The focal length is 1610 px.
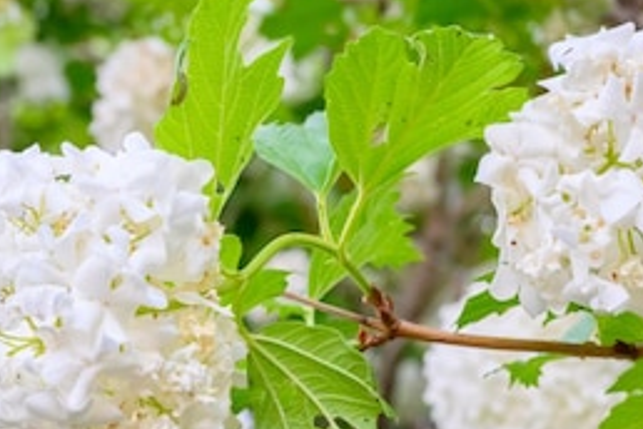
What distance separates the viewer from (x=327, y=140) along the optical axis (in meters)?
0.91

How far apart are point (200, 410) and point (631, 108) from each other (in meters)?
0.24

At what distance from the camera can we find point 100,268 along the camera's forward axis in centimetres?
72

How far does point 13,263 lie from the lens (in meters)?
0.75

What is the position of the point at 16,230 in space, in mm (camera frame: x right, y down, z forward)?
(-144, 8, 761)

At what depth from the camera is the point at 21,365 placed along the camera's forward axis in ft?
2.40

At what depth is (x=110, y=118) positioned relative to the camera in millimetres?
2165

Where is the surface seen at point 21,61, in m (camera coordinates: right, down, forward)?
(-0.50, -0.25, 2.69)

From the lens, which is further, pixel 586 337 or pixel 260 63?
pixel 586 337

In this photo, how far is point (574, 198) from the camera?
73cm

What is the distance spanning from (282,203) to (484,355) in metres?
1.06

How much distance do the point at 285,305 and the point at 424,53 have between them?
0.17 metres

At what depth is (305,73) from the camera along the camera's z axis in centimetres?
228

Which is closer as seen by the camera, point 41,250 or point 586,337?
point 41,250

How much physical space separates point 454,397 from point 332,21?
456mm

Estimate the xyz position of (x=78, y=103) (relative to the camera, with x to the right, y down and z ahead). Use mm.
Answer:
(-442, -201, 2945)

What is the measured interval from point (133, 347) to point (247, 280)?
89 millimetres

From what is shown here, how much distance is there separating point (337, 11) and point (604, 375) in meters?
0.53

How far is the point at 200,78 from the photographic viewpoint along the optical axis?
32.3 inches

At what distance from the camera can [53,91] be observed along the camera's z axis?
2.72m
